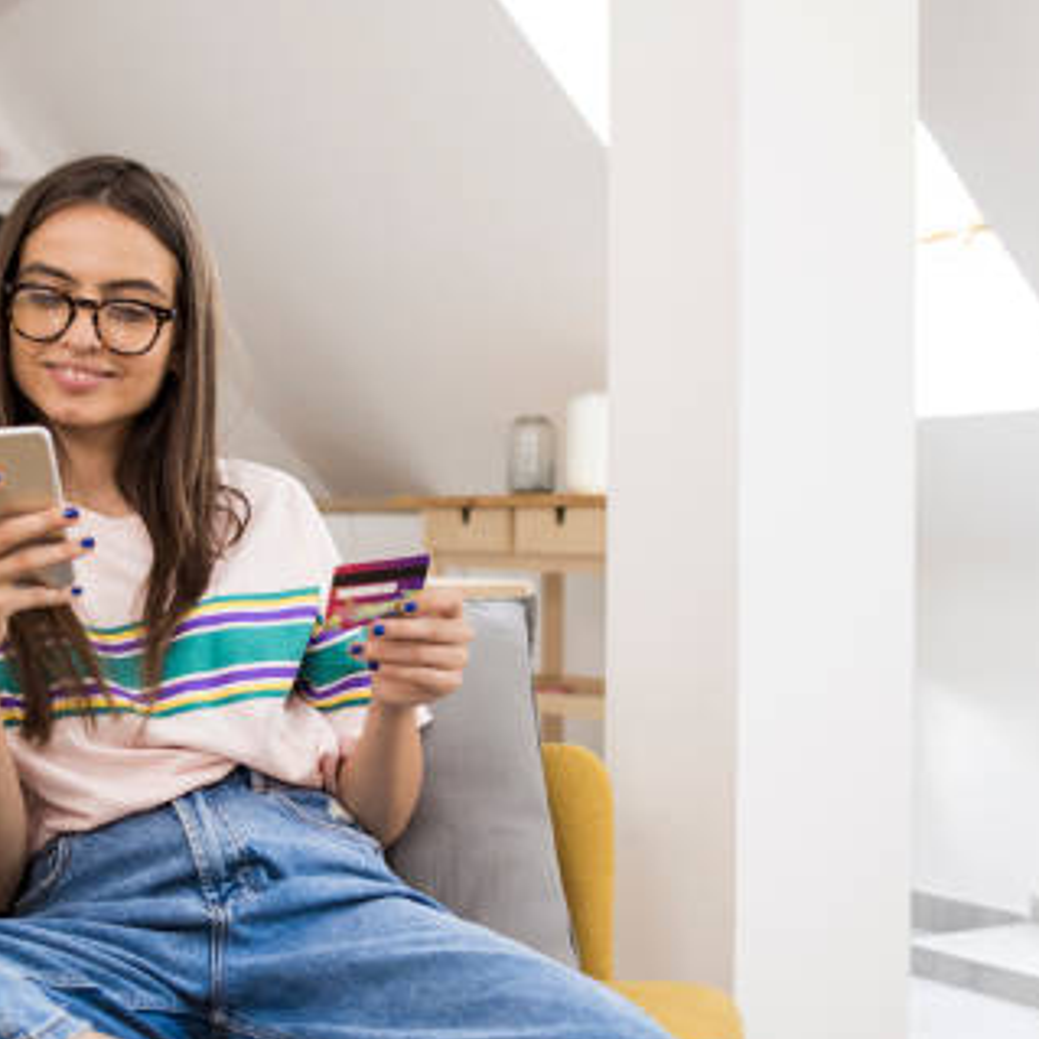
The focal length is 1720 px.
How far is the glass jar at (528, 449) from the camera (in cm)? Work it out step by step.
Opposite edges: (532, 414), (532, 494)
True size ≈ 19.1 cm
Size in pixels = 494 − 414 = 80 px
Distance from the camera = focal length × true size ÷ size in pixels = 1720 × 19.1 ÷ 80 = 410.6 cm
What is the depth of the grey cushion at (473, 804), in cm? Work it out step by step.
Opposite edges: (496, 598), (544, 955)
True size ≈ 36.3 cm
Size in pixels = √((544 − 496)² + (955 − 598)²) = 360 px
Distance from the camera = focal length × true size ÷ size in pixels = 1720 × 36.3 ÷ 360 = 173.4 cm
